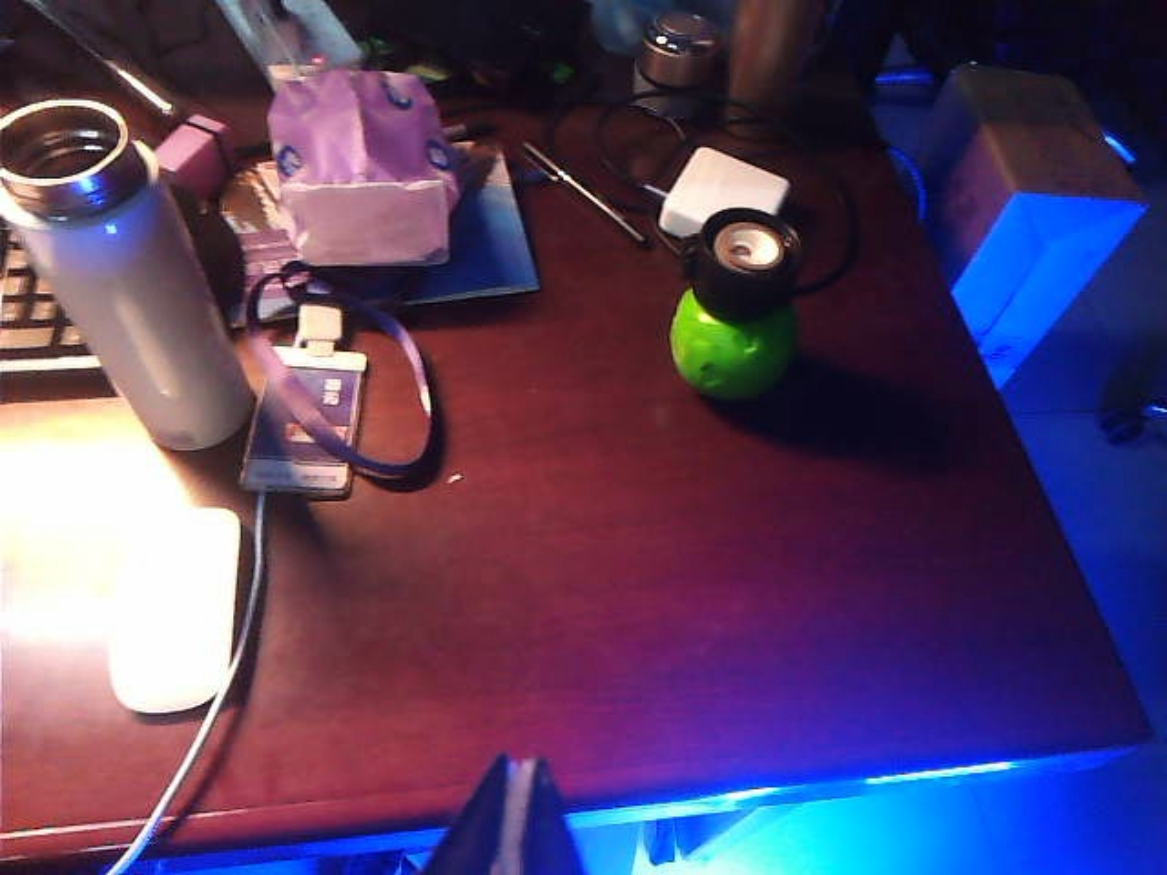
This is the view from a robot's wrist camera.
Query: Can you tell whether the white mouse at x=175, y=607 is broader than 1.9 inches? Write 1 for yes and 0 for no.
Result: 1
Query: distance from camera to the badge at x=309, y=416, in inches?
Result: 20.1 inches
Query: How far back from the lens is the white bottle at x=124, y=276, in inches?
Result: 15.0 inches
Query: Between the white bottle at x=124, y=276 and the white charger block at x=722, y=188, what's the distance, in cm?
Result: 41.6 centimetres
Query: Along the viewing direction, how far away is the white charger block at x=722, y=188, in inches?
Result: 24.9 inches
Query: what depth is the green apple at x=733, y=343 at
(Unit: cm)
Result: 50.2 centimetres
